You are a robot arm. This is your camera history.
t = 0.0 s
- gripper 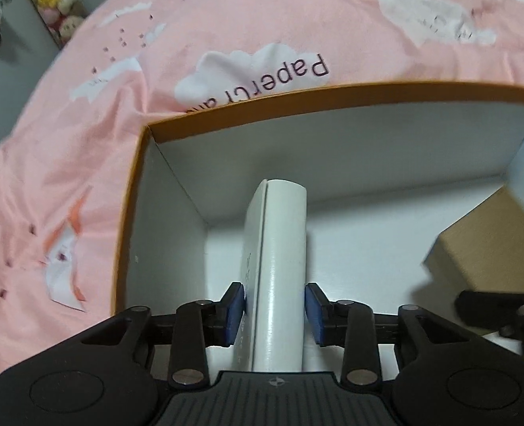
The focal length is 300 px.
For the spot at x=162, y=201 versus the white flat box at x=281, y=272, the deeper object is the spot at x=162, y=201.
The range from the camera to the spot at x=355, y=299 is 20.4 cm.
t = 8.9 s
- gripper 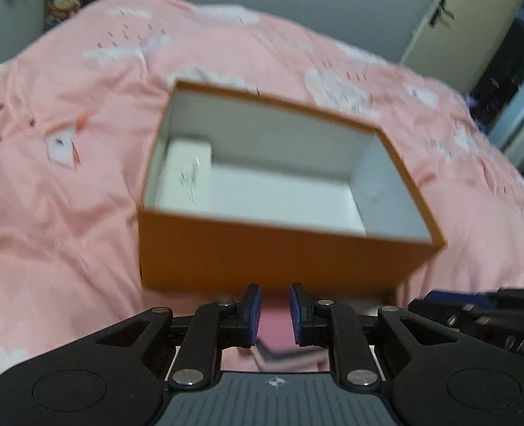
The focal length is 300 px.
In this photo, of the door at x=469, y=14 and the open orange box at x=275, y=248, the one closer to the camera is the open orange box.
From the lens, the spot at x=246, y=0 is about 149.4 cm away.
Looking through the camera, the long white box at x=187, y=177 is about 34.1 cm away.
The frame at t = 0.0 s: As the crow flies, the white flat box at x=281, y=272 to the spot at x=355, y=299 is 8.7 cm.
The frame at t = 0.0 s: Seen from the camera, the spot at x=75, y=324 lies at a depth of 20.4 cm.
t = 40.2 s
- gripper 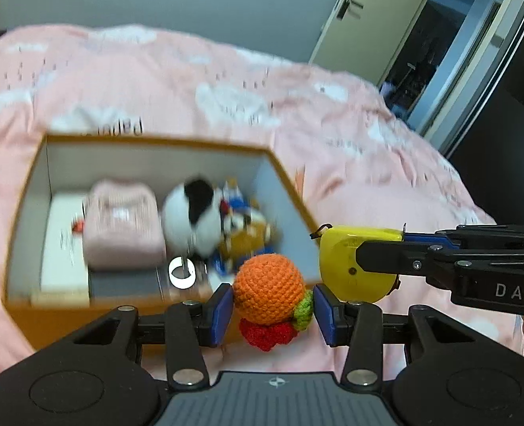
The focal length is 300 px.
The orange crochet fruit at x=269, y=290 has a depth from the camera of 14.4 cm.
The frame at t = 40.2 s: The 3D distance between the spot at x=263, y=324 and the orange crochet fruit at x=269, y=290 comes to 2.0 cm.
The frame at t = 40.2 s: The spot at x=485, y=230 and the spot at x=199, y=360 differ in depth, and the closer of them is the spot at x=199, y=360.
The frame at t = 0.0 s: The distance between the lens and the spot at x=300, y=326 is 13.5 cm.
